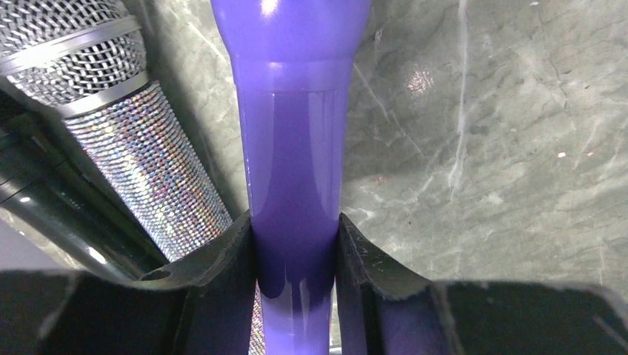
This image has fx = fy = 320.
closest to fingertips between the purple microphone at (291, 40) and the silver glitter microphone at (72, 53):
The purple microphone.
